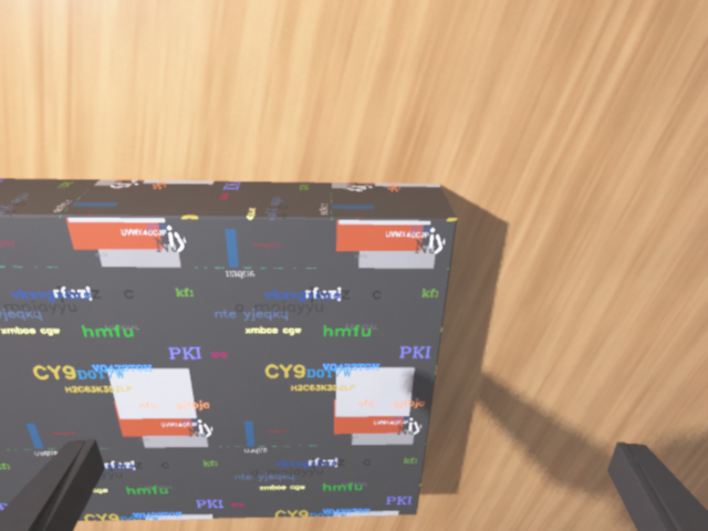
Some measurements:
[request] So how far is the box at [224, 342] from the spot at pixel [121, 121] (millimetres)? Digits only.
[reply] 100
[request] Along the viewing direction, how far away is the spot at pixel [507, 362] (millimetres)? Digits only.
[reply] 284
[request] How far is the box at [224, 342] from where the picture was taken (millimetres)? Digits only.
[reply] 222
[request] is the spot at pixel [22, 41] more distant from the lens than the spot at pixel [294, 507]
[reply] no
[request] How far away from the viewer does the spot at pixel [121, 121] sit (millimetres)? Digits only.
[reply] 213
[request] the camera and the spot at pixel [204, 180] more than 100 millimeters apart?
[reply] yes
[request] Is distance camera to the spot at pixel [218, 389] smaller than 560 millimeters?
[reply] yes
[request] How distant is the spot at pixel [294, 507] from the spot at pixel [204, 180] (millimetres)? Digits only.
[reply] 175
